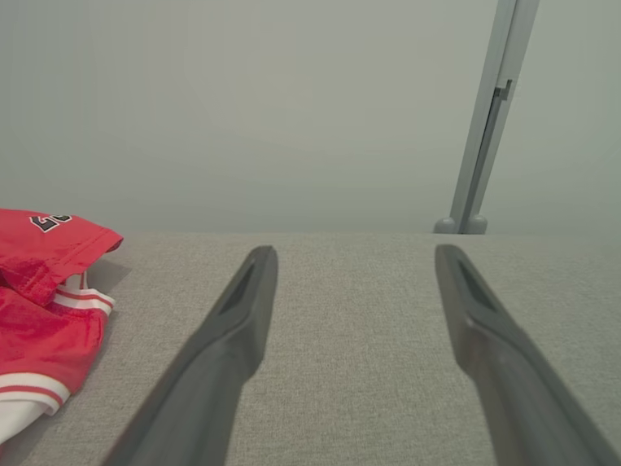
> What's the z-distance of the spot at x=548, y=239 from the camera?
about 458 mm
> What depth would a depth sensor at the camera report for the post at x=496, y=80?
about 637 mm
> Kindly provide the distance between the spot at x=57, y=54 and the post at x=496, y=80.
about 679 mm
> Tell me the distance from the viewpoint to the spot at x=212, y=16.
about 589 mm
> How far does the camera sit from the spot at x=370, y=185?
about 728 mm
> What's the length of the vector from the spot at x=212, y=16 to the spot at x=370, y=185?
about 364 mm
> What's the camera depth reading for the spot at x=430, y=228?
about 772 mm
